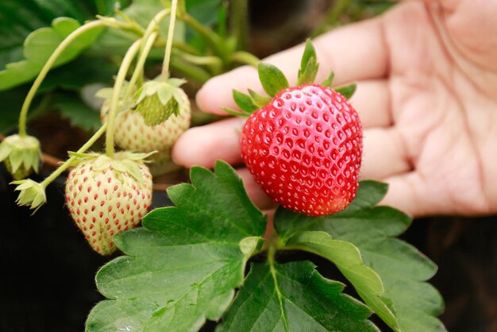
the strawberry calyx at <281, 83> z-depth: 27.6 cm
estimated depth of the strawberry stem at <117, 94>: 26.0 cm
the strawberry stem at <117, 94> → the point at <376, 171> length: 12.8 cm
the unripe white strawberry at <108, 196> → the green leaf at <182, 257> length: 3.2 cm
the point at <376, 171> observed depth: 34.2 cm
far object the green leaf at <182, 257> vs the point at <391, 59>: the point at <391, 59>
distance from camera to the unripe white strawberry at <108, 196>: 25.6 cm
Distance (the ripe red strawberry at <302, 140>, the strawberry calyx at <281, 83>): 2.6 cm
